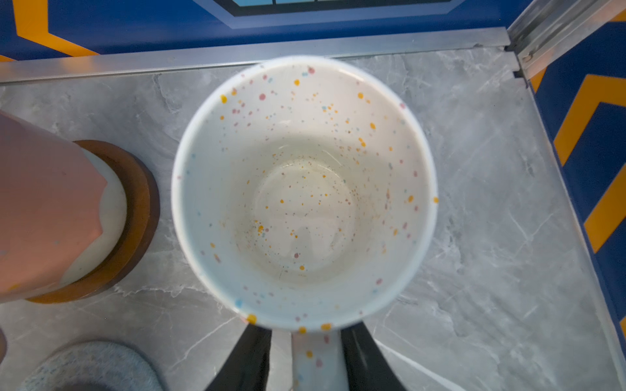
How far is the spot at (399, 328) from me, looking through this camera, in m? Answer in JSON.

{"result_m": 0.153}

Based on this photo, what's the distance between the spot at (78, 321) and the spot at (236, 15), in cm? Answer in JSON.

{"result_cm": 25.7}

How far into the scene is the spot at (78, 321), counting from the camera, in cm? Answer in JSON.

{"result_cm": 15.1}

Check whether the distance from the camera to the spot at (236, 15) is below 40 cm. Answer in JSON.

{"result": true}

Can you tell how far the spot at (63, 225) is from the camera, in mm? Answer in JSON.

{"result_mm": 107}

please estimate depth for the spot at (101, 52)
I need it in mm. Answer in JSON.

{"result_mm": 219}

